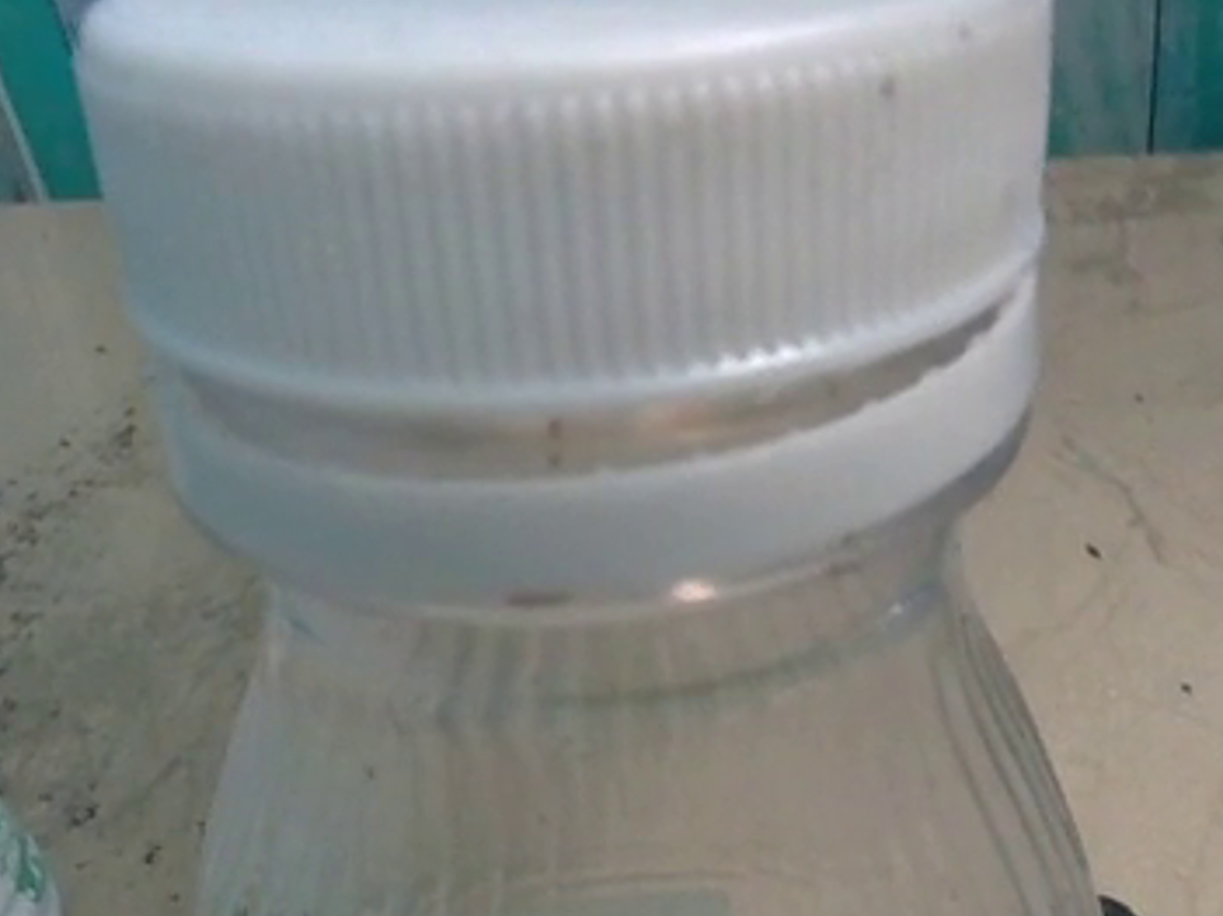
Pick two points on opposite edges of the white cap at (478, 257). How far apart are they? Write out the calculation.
Physical size ~ 3.6 cm
Edges: (125, 275), (1041, 230)
Size in pixels = sqrt((1041 - 125)**2 + (275 - 230)**2) = 917 px
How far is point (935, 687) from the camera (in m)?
0.06
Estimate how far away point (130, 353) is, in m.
0.54
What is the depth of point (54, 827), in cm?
31.4
